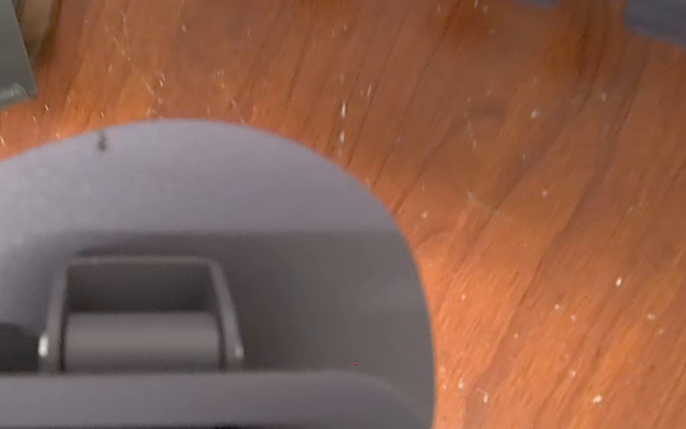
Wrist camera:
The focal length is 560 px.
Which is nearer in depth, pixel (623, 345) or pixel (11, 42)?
pixel (11, 42)

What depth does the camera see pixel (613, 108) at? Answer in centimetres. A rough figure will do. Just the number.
21

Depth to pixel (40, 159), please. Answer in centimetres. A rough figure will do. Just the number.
7

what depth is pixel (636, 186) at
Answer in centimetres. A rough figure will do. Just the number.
21

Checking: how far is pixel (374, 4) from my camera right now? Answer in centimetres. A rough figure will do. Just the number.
20

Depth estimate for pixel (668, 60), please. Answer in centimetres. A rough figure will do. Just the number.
21

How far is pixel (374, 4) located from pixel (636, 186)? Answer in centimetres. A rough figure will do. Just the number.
9

